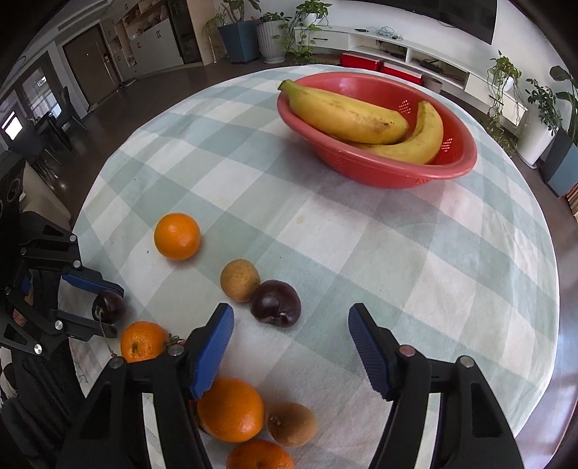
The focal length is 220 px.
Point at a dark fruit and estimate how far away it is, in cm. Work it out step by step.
Pixel: (275, 305)
Opposite edges: (253, 297), (301, 309)
Size in the image = √((301 − 253)² + (309 − 297)²) = 49 px
Physical size ≈ 2.9 cm
Distance from the camera = focal length × physical size ÷ size in the image = 220 × 2.9 ÷ 49 = 13.0 cm
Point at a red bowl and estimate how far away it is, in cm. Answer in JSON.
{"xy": [388, 92], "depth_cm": 20.2}
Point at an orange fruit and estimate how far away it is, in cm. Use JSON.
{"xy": [177, 233], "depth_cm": 14.2}
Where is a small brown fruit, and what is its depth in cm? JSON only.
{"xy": [292, 424], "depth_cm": 8.9}
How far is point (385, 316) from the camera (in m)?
0.133
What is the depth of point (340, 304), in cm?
14.0
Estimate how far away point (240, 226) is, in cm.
17.3
